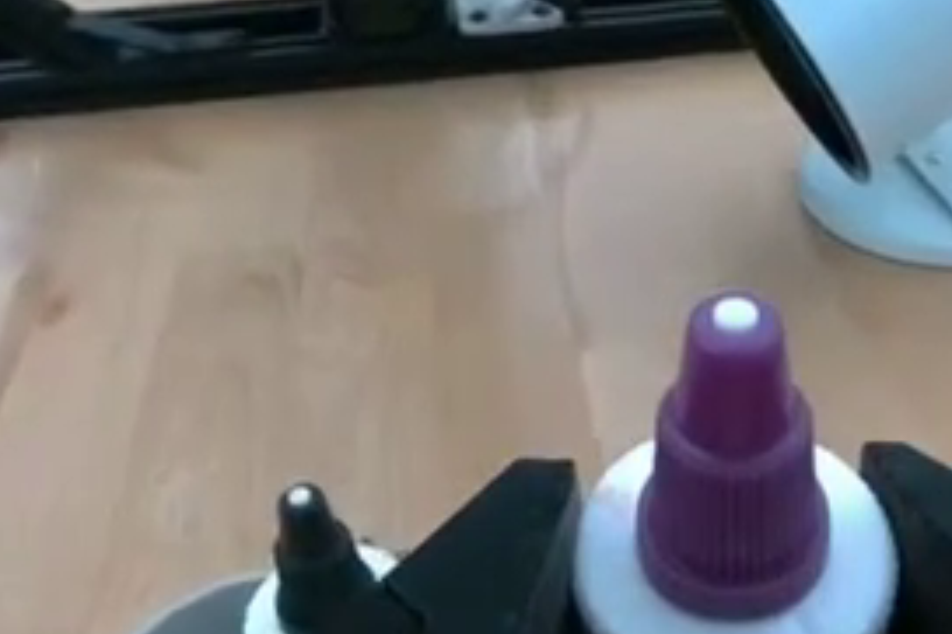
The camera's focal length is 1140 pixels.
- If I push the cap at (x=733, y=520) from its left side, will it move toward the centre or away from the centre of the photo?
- Away from the centre
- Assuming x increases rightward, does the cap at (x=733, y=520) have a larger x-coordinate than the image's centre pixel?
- Yes
